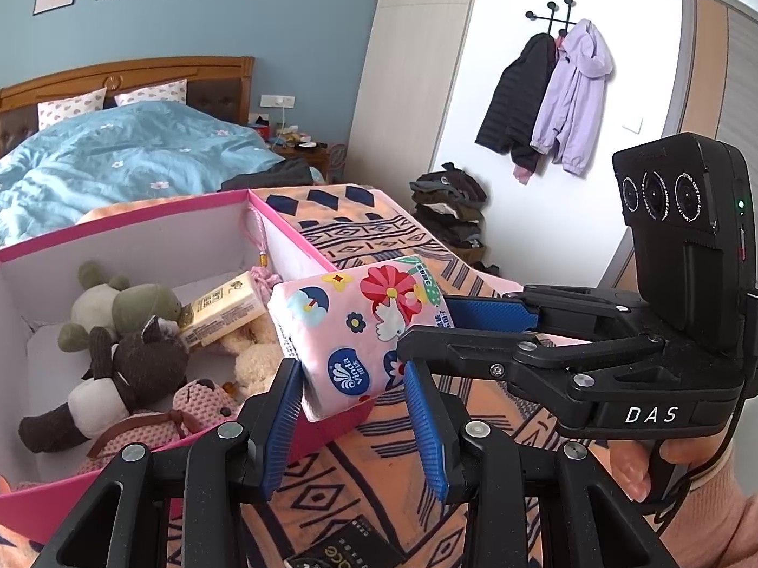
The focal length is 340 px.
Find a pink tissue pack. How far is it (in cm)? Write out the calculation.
Location: (354, 334)
Opposite edges: (343, 270), (387, 391)
Size in the image = √((387 − 343)² + (391 − 270)²) = 129 px
Physical size ≈ 5.1 cm
Distance from the camera = focal length × physical size / size in the image = 340 × 5.1 / 129 = 13.4 cm
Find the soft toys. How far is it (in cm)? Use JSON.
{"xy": [126, 350], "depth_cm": 19.1}
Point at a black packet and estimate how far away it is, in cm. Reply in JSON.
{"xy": [341, 566], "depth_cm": 15.1}
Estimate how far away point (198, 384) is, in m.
0.193
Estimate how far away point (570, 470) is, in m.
0.056
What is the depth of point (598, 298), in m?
0.143
